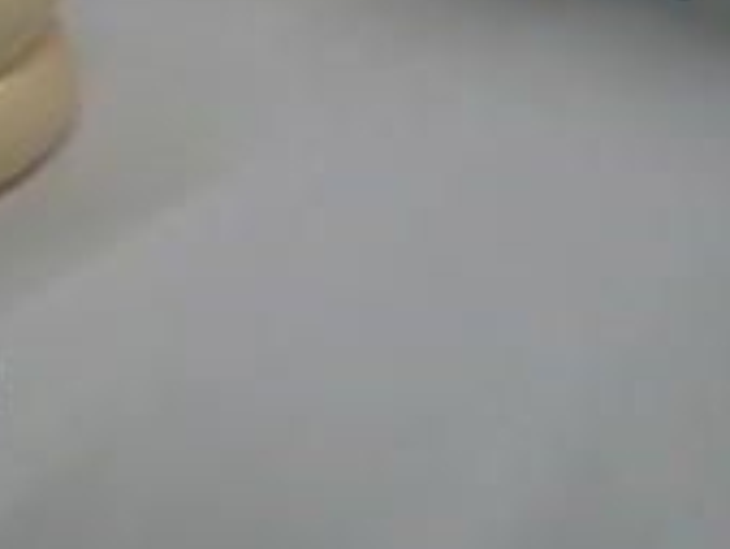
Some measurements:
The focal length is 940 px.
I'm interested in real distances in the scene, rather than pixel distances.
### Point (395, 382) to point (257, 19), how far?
~17.9 centimetres

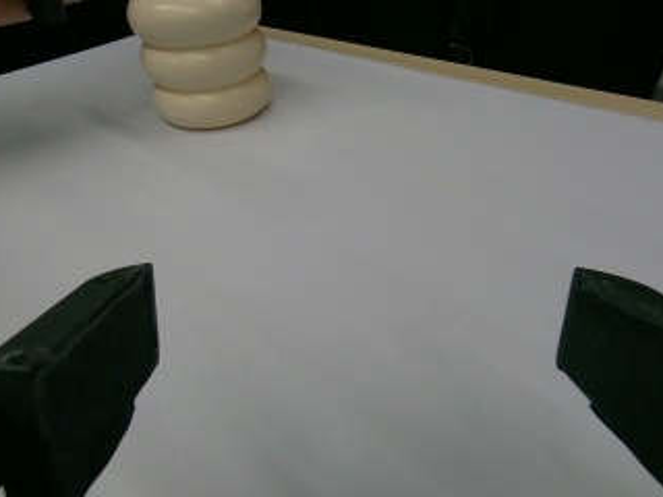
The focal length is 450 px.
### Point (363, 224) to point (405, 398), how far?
~11.4 centimetres

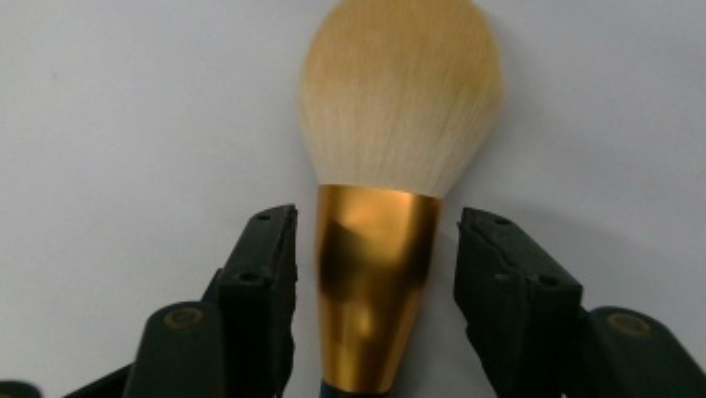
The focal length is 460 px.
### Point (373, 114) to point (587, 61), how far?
~7.4 centimetres

